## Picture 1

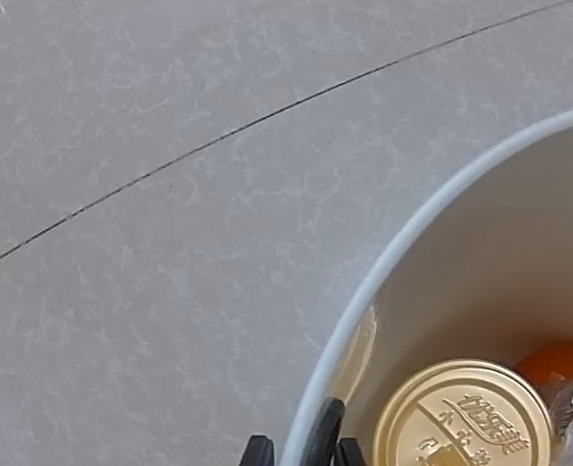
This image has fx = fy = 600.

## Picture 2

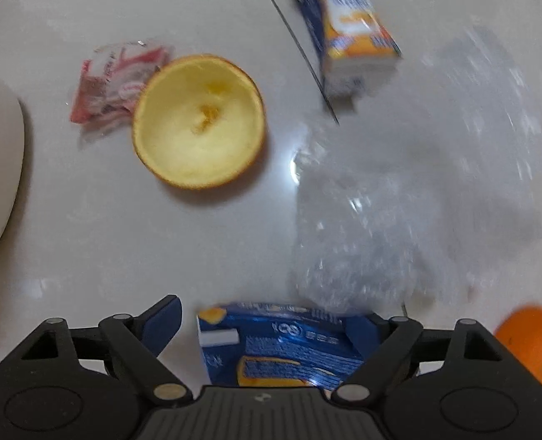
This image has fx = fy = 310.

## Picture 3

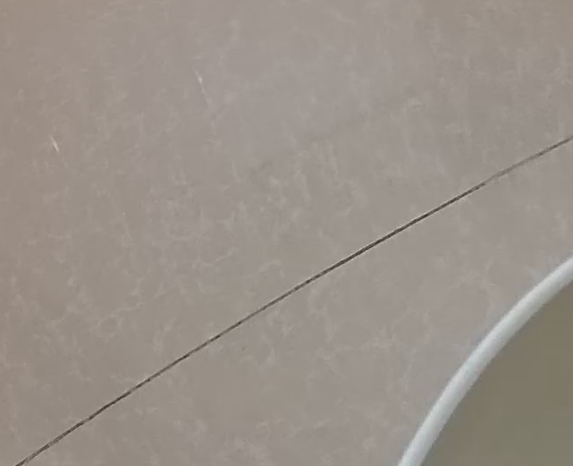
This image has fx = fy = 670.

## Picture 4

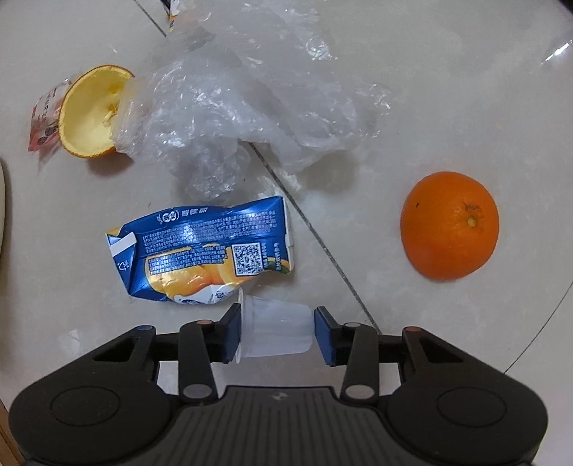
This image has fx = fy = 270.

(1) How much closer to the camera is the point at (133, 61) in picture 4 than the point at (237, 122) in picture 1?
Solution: 8.6 inches.
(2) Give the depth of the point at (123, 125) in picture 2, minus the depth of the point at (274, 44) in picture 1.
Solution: -9.3 inches.
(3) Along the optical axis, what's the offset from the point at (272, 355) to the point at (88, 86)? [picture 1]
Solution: Around 3.3 inches.
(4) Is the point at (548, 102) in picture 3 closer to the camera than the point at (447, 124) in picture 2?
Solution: No.
